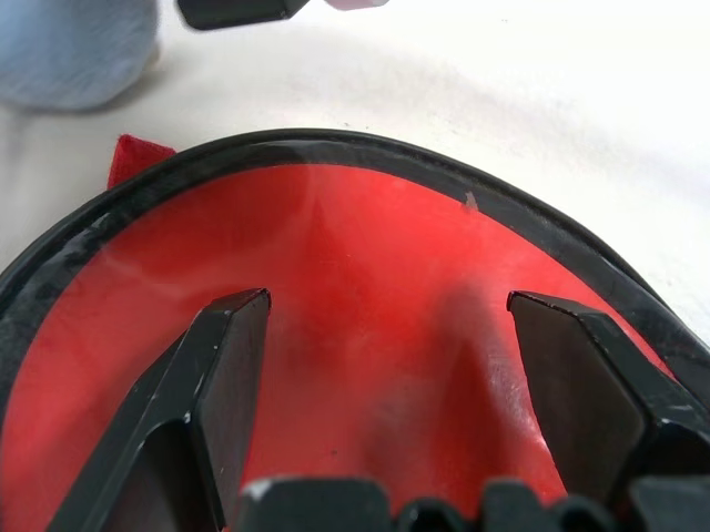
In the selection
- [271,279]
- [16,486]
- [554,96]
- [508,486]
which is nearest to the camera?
[508,486]

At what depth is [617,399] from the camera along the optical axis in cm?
6.5

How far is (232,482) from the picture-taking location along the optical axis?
7.2 cm

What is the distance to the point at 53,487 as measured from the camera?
8.9 centimetres

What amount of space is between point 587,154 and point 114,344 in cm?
18.4

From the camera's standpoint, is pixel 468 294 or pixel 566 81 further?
pixel 566 81

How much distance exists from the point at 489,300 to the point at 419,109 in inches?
4.13

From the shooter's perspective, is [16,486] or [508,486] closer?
[508,486]

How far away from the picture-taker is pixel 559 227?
0.138 metres

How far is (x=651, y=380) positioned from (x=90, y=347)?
11.6 centimetres

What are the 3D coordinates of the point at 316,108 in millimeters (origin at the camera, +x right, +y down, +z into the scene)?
(-16, -69, 188)

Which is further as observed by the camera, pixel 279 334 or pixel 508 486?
pixel 279 334

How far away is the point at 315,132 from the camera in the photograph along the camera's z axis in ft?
0.517

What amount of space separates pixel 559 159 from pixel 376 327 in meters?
0.117

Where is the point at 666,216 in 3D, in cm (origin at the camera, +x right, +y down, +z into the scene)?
(11.6, -1.9, 16.1)

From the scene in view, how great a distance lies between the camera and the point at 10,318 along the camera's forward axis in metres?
0.109

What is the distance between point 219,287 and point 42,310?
44mm

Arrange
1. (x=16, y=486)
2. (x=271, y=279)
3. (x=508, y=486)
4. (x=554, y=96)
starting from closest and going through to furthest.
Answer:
(x=508, y=486)
(x=16, y=486)
(x=271, y=279)
(x=554, y=96)

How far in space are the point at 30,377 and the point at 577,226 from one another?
6.18 inches

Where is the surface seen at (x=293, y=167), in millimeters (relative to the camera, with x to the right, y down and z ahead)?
(-20, -33, 144)

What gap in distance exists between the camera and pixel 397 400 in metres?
0.106

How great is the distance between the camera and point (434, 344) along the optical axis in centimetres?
11.5

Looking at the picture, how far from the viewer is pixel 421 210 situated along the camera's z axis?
0.458ft
